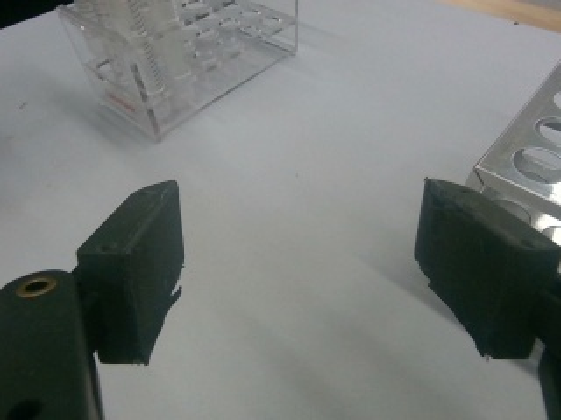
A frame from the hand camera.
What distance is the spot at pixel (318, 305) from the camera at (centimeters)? About 18.9 cm.
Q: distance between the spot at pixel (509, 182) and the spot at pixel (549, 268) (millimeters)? About 79 mm.
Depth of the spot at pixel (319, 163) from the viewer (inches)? About 9.9 in.
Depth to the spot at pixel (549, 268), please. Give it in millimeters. About 70 mm.
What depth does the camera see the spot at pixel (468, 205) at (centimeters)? About 8.5 cm.
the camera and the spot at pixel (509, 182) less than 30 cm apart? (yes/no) Yes.
